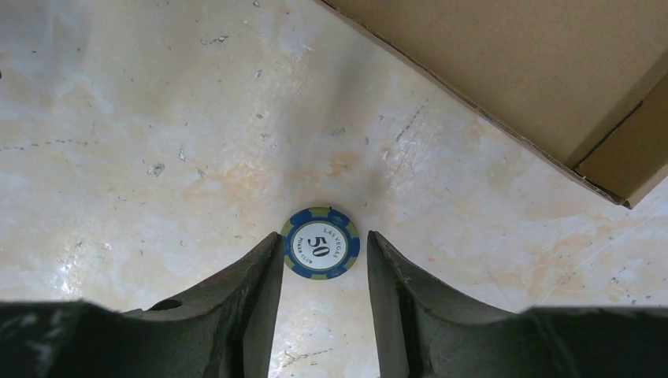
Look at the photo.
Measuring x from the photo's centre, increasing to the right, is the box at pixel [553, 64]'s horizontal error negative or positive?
positive
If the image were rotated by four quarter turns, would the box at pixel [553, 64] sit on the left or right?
right
